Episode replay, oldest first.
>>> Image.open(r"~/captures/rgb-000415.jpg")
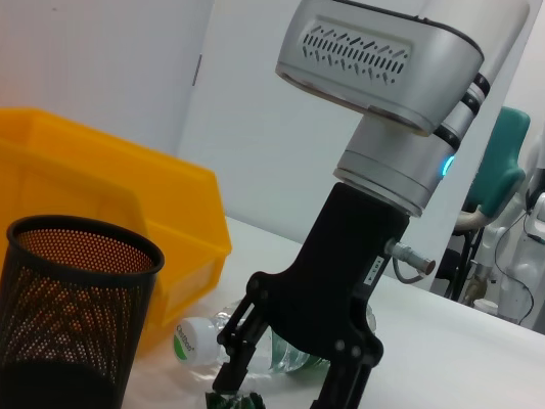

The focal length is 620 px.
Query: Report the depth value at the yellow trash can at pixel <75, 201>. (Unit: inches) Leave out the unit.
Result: 16.6
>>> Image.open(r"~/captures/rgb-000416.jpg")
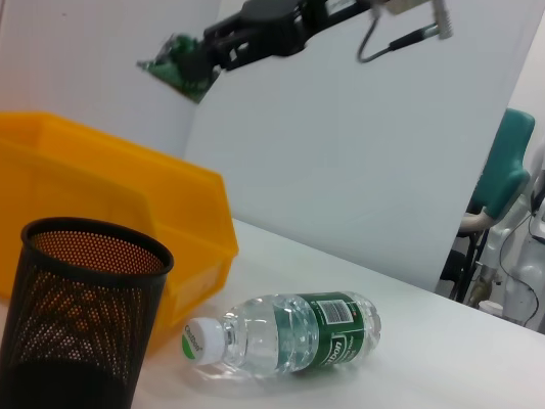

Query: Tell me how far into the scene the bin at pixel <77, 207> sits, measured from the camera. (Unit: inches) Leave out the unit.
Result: 17.1
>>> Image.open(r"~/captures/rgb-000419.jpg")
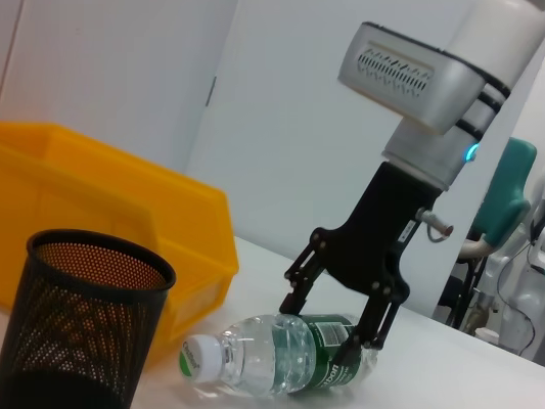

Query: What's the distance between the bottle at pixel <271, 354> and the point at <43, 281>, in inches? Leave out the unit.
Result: 7.5
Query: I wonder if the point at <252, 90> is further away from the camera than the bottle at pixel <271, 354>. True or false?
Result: true
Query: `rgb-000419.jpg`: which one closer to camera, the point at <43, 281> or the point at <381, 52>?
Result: point at <43, 281>
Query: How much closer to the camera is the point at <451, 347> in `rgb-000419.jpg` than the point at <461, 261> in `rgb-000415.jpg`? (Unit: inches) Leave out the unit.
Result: 62.3
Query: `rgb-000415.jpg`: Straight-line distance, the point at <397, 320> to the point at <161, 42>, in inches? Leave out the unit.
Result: 16.8
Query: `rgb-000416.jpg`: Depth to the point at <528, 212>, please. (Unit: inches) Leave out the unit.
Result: 86.3
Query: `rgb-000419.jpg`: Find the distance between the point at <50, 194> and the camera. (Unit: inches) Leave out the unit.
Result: 17.3
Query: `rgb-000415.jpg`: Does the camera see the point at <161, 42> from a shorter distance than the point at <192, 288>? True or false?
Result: false
